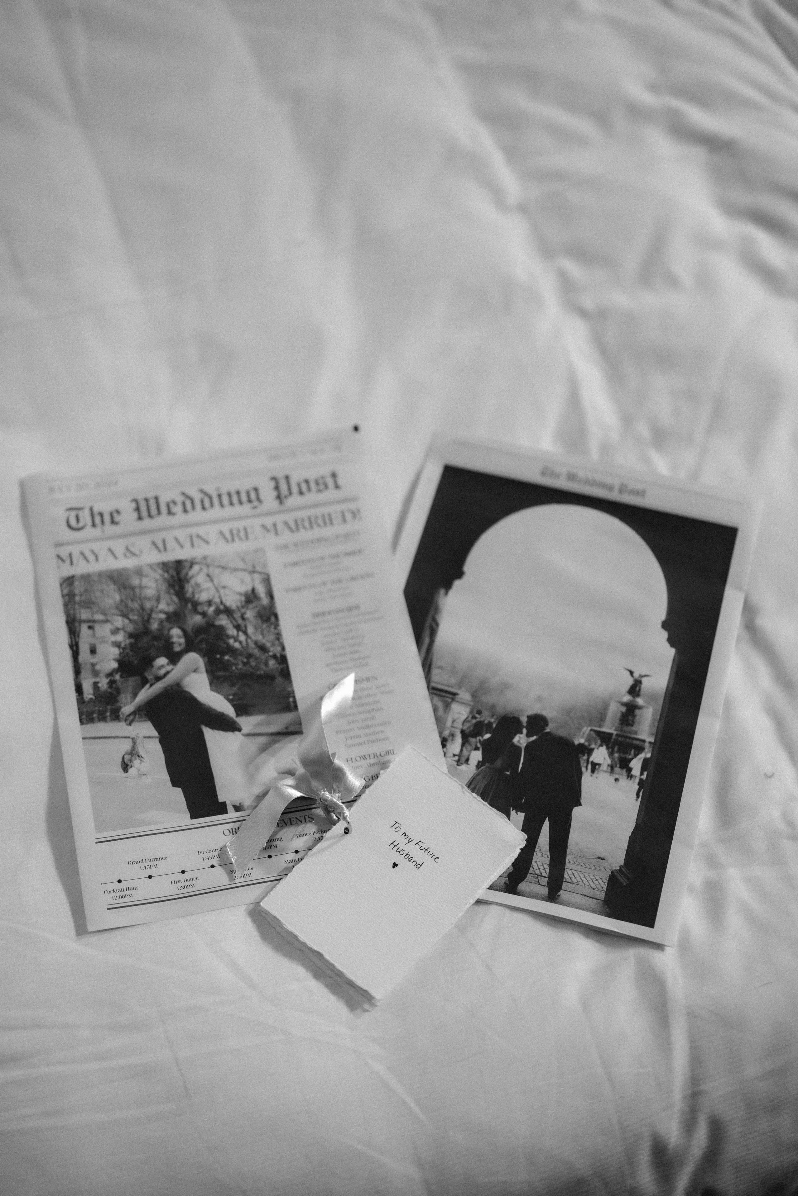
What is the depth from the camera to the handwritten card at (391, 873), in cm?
99.5
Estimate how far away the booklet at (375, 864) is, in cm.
99.5
